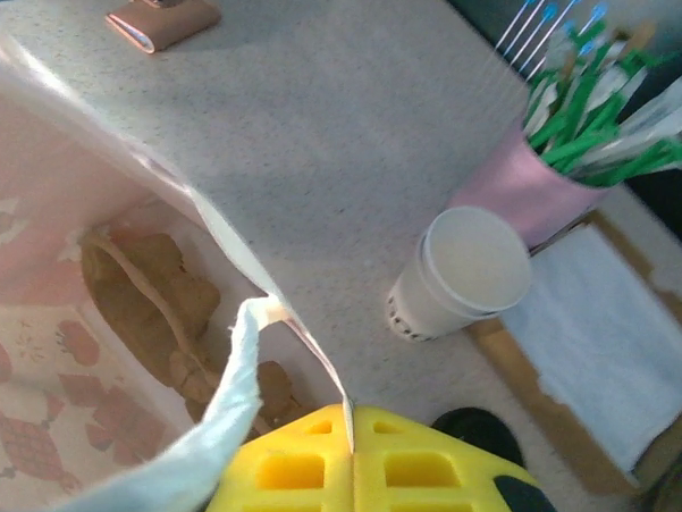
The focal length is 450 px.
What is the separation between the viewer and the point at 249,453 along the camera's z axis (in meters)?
0.070

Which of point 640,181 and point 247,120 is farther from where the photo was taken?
point 640,181

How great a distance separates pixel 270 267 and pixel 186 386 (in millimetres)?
147

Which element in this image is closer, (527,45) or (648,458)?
(648,458)

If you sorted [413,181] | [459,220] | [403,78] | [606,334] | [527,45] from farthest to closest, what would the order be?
1. [527,45]
2. [403,78]
3. [413,181]
4. [606,334]
5. [459,220]

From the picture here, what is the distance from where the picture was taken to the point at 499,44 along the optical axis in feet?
2.302

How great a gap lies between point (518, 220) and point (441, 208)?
118 mm

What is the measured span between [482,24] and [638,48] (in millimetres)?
410

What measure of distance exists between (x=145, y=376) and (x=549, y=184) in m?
0.351

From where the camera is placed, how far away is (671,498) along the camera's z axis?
358 millimetres

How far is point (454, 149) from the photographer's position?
567 millimetres

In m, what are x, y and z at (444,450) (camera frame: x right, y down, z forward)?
(0.016, 0.031, 0.070)

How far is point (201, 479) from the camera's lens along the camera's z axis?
0.200 ft

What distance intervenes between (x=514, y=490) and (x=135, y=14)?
59.9 centimetres

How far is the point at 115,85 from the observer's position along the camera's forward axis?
1.561 ft

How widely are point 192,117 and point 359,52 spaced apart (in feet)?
0.839

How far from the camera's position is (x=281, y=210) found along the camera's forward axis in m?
0.458

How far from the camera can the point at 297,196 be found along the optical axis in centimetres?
47.1

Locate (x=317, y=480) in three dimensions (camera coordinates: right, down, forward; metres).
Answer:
(-0.004, 0.036, 0.071)

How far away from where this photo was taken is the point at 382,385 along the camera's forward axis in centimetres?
39.9

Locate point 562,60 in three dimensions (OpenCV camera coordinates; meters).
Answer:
(0.171, -0.151, 0.340)

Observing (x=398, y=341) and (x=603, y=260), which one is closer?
(x=398, y=341)

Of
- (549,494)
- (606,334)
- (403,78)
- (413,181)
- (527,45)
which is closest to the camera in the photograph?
(549,494)
